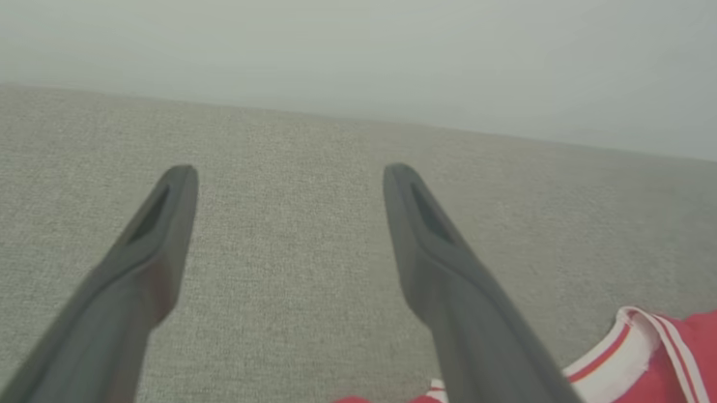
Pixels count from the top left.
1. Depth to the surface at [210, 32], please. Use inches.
20.6 inches.
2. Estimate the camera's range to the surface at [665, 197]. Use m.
0.439 metres.
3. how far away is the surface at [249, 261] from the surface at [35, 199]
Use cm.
13.8 centimetres.
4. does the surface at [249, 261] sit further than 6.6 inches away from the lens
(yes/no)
Yes.
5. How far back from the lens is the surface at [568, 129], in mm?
693 millimetres.
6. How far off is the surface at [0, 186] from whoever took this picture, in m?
0.268 metres.
